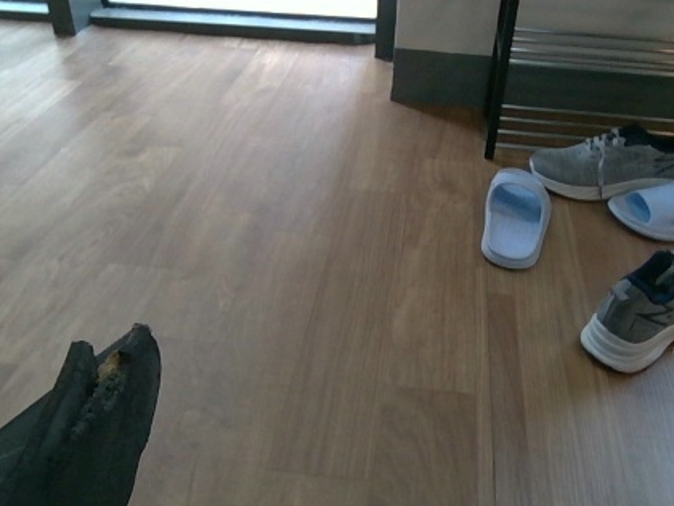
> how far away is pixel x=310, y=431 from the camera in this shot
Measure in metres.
Pixel x=310, y=431 sits about 0.694 metres away.
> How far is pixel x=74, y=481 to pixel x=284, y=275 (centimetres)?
Best guess: 81.7 centimetres.
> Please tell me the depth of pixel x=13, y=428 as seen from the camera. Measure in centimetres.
I'd say 7.7 centimetres.
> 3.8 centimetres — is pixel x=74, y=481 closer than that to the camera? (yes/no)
no
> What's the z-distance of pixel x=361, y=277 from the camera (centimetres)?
Maybe 88.5 centimetres.
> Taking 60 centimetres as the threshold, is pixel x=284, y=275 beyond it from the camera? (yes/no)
yes
